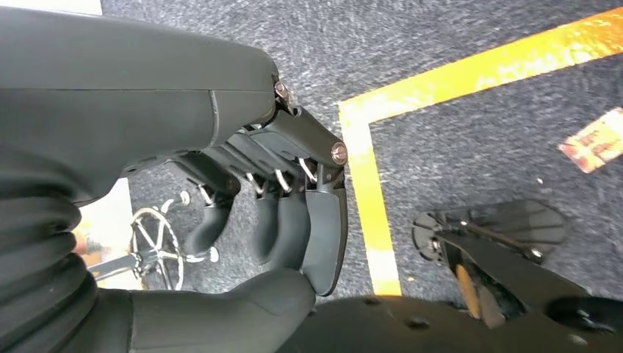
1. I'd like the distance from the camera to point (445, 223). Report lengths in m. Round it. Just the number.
0.62
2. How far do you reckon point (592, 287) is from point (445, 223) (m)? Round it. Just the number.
0.24
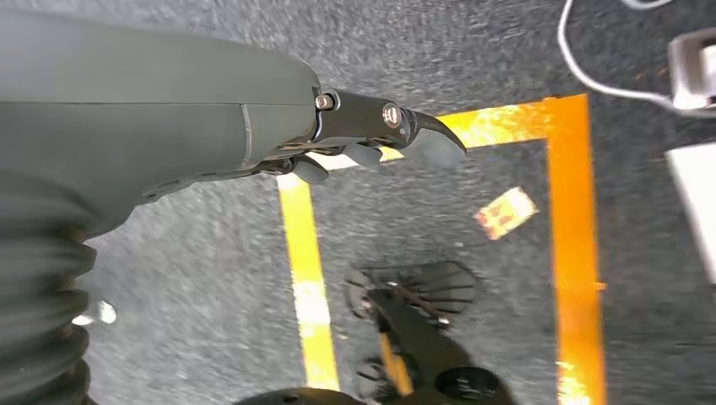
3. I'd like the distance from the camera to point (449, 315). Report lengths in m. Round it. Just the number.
0.71
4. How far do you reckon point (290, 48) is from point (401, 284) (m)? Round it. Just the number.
0.54
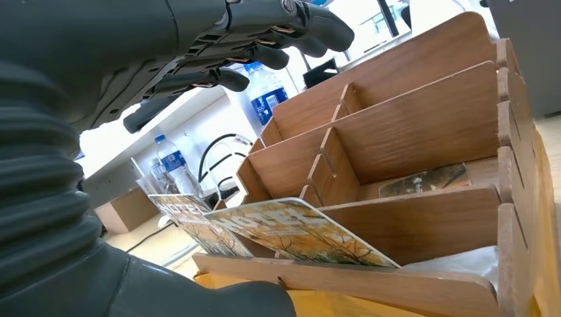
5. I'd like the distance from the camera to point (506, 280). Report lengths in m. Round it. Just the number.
0.08
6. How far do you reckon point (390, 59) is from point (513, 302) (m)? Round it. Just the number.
0.18
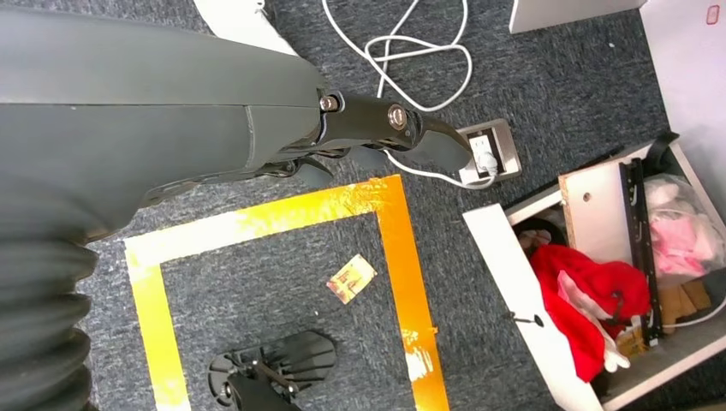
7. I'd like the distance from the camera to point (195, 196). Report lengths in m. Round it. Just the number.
0.78
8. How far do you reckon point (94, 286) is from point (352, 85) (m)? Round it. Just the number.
0.69
